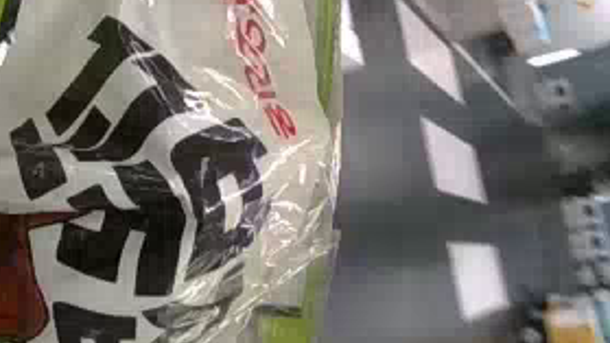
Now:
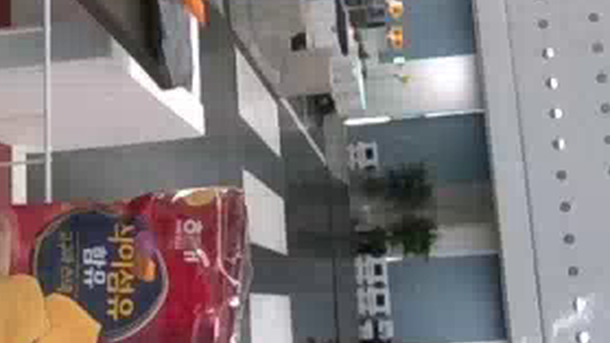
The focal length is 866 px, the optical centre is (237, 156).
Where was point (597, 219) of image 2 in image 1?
out of view
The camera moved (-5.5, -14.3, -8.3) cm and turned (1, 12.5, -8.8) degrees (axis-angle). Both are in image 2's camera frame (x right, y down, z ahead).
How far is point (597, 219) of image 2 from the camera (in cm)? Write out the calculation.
Same point in image 1: out of view, so can't triangulate
Depth ≈ 41.8 cm
